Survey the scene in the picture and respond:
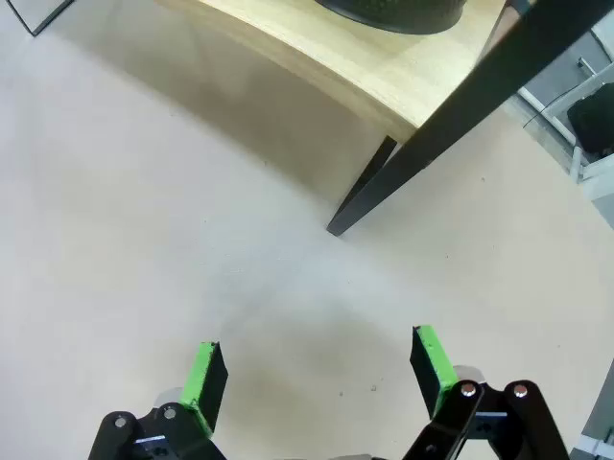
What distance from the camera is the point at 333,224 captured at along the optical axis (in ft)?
0.83

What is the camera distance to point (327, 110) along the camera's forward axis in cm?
27.9

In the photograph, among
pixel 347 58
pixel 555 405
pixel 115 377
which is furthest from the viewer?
pixel 555 405

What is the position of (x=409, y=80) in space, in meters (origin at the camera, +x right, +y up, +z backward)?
(0.035, 0.054, -0.107)

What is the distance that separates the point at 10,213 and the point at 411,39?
1.102ft

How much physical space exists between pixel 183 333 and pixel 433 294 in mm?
198

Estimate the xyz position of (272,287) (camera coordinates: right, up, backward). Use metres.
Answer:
(-0.025, -0.037, -0.251)

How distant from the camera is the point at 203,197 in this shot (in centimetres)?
25.5

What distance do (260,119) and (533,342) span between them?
0.33 meters

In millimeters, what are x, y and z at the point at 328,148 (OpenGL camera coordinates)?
(17, 73, -274)

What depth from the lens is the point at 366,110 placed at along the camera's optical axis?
0.379 ft

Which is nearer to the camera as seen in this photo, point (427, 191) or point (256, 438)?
point (256, 438)

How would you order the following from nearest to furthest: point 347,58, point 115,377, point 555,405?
point 347,58, point 115,377, point 555,405

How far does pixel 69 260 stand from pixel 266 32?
0.24 metres

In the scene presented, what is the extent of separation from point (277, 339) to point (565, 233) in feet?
1.02

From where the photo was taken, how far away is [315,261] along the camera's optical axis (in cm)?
25.8

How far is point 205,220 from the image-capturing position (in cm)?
25.3

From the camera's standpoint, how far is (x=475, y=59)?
0.371ft

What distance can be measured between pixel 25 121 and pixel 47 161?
0.06m

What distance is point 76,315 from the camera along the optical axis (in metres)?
0.23

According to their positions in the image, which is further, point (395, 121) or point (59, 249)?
point (59, 249)

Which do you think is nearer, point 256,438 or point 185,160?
point 256,438

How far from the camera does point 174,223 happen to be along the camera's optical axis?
0.25 meters
